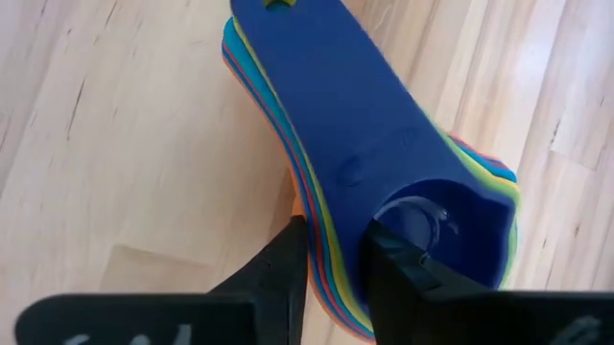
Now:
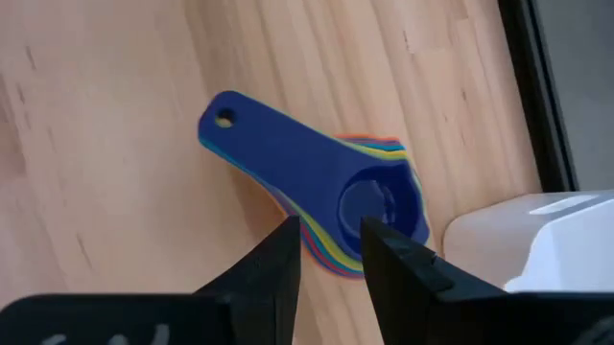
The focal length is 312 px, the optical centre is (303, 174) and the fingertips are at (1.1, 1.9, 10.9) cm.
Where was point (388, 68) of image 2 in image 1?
[521, 147]
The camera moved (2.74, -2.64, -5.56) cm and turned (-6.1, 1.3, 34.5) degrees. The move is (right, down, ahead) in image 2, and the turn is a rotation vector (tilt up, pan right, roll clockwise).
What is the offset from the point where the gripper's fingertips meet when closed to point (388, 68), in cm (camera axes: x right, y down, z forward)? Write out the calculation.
Match in image 1: (521, 147)
Lens distortion: small
Without the rotation = (521, 147) rotated by (6.1, -1.3, -34.5) degrees = (454, -5)
Disparity in y = -5 − 68 = -73 px
Pixels from centre = -5 − 174 = -179 px
Depth = (focal length × move down − pixels from centre × move ahead) / disparity = (312 × (-2.64) − (-179) × (-5.56)) / (-73) = (-823.68 − 995.24) / (-73) = -1818.92 / (-73) = 24.9 cm
Right of the camera = (x − centre x) × depth / focal length = (388 − 303) × 24.9 / 312 = 6.8 cm
Down from the camera = (y − centre y) × depth / focal length = (68 − 174) × 24.9 / 312 = -8.5 cm
From the fingertips = (right, down, depth) − fingertips = (6.8, -8.5, 24.9) − (1.1, 1.9, 10.9) = (5.7, -10.4, 14.0) cm
Between the fingers? no
